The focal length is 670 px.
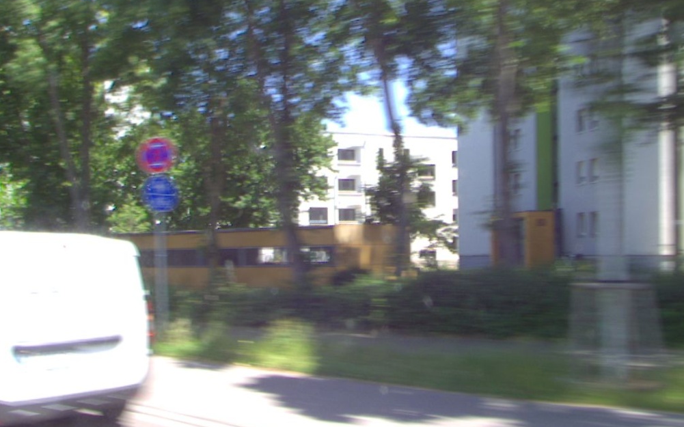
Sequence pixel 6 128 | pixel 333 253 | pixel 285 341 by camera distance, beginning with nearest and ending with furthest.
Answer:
pixel 285 341 < pixel 333 253 < pixel 6 128

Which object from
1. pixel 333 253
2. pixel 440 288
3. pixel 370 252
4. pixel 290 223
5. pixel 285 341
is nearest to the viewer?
pixel 285 341

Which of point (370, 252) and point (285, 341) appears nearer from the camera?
point (285, 341)

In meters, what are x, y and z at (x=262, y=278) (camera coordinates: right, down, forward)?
(-2.25, 1.78, 18.93)

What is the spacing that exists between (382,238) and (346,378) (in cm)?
1193

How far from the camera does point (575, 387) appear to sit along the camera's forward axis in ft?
22.4

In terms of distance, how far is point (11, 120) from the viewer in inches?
778

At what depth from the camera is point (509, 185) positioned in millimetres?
12573

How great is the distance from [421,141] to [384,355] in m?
61.6

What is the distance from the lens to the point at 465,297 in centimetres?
1171

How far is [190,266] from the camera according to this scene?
20343 mm

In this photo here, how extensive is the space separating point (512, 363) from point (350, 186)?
62.9 metres

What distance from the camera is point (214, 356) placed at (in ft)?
32.2

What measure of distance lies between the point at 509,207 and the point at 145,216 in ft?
128

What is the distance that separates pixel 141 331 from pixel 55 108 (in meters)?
14.4

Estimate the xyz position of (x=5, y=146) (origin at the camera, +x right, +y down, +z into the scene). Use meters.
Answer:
(-10.30, -1.97, 20.53)

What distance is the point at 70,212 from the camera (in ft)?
67.9

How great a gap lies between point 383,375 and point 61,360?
3948 mm

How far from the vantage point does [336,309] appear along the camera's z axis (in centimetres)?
1307

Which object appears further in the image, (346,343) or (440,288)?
(440,288)

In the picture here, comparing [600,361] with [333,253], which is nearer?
[600,361]

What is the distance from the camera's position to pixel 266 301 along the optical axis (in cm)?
1392

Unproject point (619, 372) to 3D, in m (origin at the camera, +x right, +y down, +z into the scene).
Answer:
(2.90, 1.60, 7.00)
